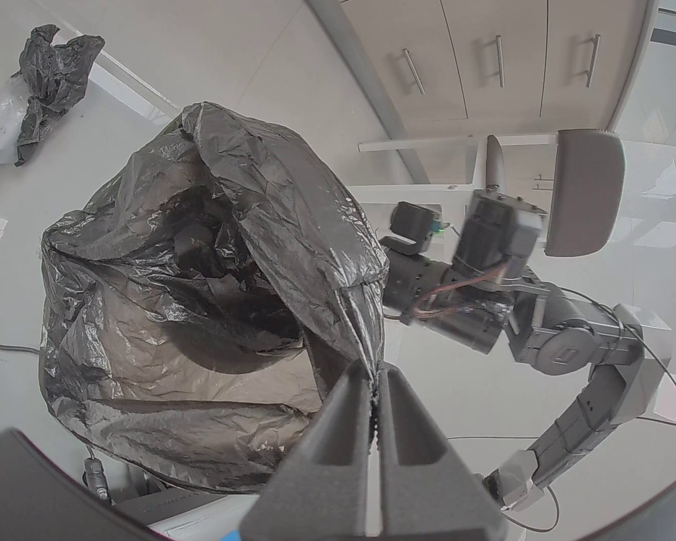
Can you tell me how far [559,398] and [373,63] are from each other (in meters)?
1.538

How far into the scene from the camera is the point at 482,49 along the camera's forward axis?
1.377 feet

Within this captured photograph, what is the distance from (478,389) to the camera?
1151 mm

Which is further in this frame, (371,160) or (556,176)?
(371,160)

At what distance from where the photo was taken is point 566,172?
1.627ft

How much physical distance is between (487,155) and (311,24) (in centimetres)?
55.6

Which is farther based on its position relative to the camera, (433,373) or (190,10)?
(433,373)

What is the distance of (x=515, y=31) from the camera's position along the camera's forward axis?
34.0 centimetres

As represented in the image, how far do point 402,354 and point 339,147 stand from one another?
3.725ft

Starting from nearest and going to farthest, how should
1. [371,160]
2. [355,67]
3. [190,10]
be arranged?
[190,10], [355,67], [371,160]

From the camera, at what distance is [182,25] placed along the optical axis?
0.287m

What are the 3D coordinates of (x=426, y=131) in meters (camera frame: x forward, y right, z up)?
(0.792, 0.300, 0.473)

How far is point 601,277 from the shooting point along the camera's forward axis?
97.8cm

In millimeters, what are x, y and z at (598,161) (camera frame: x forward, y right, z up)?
(434, 651, 251)

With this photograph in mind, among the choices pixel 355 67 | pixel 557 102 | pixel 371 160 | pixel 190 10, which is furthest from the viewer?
pixel 371 160

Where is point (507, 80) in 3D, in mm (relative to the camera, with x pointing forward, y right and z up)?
(478, 428, 474)

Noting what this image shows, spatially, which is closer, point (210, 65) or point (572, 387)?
point (210, 65)

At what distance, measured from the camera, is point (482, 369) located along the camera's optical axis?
1.171 metres

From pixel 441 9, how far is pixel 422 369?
57.55 inches

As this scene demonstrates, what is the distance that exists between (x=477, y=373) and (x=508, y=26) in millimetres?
1374

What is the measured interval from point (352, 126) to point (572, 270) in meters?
1.321

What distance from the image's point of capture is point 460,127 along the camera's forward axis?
72.0cm

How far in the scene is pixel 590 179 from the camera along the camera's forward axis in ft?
1.546
